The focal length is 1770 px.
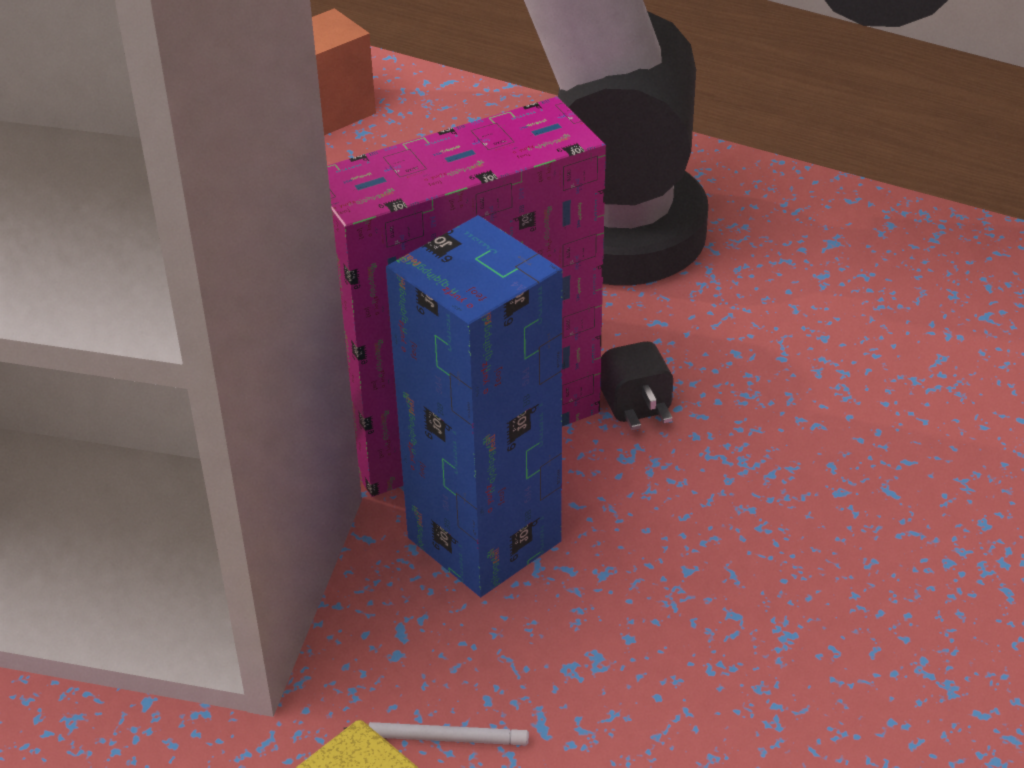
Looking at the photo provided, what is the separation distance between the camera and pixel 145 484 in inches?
44.31

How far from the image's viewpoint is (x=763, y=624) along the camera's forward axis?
1.05 meters

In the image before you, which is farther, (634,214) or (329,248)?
(634,214)

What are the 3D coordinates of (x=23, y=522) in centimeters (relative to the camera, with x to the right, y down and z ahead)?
(-30.4, 8.6, 110.2)

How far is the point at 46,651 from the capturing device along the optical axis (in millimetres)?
1025

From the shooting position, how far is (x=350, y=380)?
1.09 metres

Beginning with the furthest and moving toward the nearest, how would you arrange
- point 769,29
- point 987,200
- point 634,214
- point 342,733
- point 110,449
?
point 769,29 > point 987,200 > point 634,214 > point 110,449 > point 342,733

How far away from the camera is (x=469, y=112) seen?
146.7 centimetres

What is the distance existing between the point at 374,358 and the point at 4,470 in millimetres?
264

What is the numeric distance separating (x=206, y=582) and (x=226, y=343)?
0.864ft

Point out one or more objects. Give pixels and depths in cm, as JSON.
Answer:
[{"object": "charger", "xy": [636, 383], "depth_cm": 116.1}]

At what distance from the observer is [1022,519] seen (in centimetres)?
111.1

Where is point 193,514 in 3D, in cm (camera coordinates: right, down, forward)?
(-19.9, 8.1, 110.5)

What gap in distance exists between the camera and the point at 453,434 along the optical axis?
3.270 ft

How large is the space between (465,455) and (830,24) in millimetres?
2514

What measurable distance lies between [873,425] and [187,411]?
44.9 centimetres

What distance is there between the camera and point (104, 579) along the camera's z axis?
1.07m

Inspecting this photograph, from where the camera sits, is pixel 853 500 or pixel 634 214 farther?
pixel 634 214
